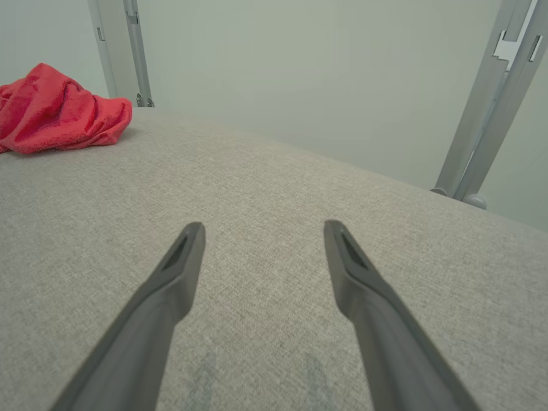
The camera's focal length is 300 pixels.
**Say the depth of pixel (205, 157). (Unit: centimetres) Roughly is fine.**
33 cm or so.

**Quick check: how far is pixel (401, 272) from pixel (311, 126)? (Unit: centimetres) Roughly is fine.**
It's about 51 cm.

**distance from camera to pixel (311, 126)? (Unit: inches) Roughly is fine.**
Estimated at 26 in.

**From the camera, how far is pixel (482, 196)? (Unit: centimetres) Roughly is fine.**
I'd estimate 52 cm.

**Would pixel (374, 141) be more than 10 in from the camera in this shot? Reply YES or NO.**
YES

